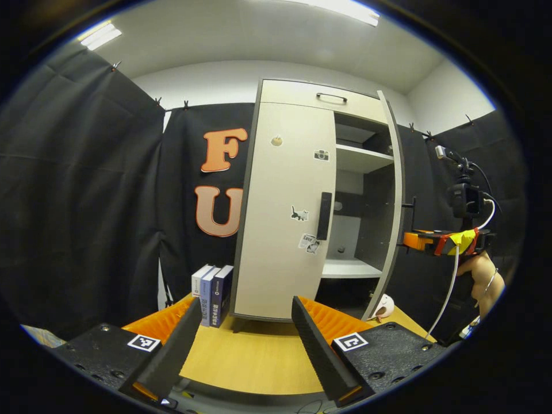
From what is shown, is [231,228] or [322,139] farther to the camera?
[231,228]

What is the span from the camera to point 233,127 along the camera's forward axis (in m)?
1.059

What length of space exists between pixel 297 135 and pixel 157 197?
3.073 feet

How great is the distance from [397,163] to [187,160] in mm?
1133

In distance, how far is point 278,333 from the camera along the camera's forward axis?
1.893ft

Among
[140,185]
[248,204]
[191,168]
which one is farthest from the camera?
[191,168]

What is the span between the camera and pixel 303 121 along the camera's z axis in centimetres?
55.0

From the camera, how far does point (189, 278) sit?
1066mm

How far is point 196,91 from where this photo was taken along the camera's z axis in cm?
110.0

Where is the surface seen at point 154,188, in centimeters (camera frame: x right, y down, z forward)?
(-74.1, -13.2, 94.7)

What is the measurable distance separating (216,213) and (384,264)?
908 millimetres

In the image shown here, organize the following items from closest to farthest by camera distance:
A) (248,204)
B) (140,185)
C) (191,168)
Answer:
(248,204), (140,185), (191,168)

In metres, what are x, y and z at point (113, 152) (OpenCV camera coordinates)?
(-0.791, -0.325, 0.609)

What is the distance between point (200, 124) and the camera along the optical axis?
3.469 ft

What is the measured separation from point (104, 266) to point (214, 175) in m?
0.863

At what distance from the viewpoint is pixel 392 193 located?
591 mm

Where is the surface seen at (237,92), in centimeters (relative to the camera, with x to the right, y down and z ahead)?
(-25.2, -98.0, 111.5)

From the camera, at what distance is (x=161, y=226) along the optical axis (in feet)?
3.247

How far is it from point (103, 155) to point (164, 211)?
1.859 feet

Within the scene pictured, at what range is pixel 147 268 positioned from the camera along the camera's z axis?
876mm

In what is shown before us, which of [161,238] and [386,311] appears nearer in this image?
[386,311]

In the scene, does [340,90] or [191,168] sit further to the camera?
[191,168]

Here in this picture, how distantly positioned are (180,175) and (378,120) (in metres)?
1.131
